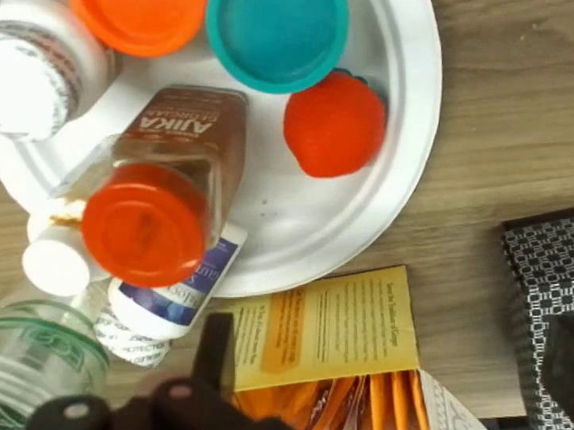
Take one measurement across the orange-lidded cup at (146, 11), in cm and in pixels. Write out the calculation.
Actual size ≈ 4.7 cm
Edges: (74, 11), (204, 11)
Apparent size = 204 - 74 = 130 px
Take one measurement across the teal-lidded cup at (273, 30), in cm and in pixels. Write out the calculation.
Actual size ≈ 5.0 cm
Edges: (207, 30), (348, 30)
Apparent size = 348 - 207 = 141 px
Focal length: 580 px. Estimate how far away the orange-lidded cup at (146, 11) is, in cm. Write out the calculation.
Depth = focal length * actual size / apparent size = 580 * 4.7 / 130 = 21.0 cm
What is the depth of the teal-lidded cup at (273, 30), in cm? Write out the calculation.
Depth = focal length * actual size / apparent size = 580 * 5.0 / 141 = 20.6 cm
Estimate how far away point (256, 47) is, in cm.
21.3
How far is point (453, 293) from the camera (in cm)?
33.4
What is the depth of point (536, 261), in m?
0.263
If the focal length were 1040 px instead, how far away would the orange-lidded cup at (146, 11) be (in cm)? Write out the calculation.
Depth = focal length * actual size / apparent size = 1040 * 4.7 / 130 = 37.6 cm
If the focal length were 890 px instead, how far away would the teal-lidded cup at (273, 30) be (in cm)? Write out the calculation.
Depth = focal length * actual size / apparent size = 890 * 5.0 / 141 = 31.6 cm
